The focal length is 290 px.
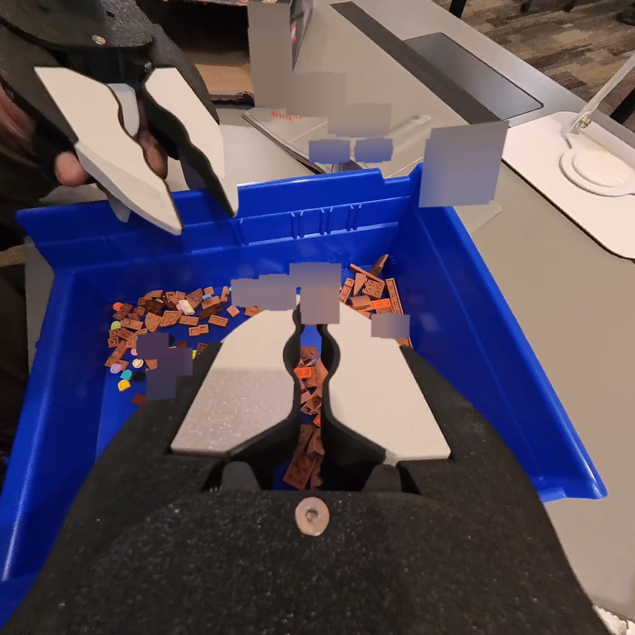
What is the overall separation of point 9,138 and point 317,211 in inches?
8.12

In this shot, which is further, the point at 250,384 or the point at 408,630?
the point at 250,384

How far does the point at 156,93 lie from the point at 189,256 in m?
0.104

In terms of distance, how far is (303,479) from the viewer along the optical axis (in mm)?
200

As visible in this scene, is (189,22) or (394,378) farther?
(189,22)

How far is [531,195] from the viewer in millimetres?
343

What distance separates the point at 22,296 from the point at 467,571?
15.55 inches

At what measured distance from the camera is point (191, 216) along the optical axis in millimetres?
199

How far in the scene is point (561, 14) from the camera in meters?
2.528

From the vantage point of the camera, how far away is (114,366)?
22.9cm

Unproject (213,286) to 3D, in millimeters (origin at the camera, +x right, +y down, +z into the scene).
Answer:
(-96, -29, 261)

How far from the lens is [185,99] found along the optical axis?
6.57 inches

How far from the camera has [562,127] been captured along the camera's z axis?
0.395m

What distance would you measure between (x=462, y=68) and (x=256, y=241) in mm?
502

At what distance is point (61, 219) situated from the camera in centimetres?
17.9

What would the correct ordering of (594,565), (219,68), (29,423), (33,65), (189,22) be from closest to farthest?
(33,65)
(29,423)
(594,565)
(219,68)
(189,22)

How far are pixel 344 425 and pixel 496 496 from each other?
0.108ft

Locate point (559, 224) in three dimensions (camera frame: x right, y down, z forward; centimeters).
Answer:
(26.9, -10.3, 32.4)

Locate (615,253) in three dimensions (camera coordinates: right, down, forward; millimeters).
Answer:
(309, -66, 304)

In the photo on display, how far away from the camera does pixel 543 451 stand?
0.461 feet

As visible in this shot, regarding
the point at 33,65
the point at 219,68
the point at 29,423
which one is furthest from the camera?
the point at 219,68

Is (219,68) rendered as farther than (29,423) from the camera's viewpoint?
Yes

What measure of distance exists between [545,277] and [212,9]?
72.7 centimetres
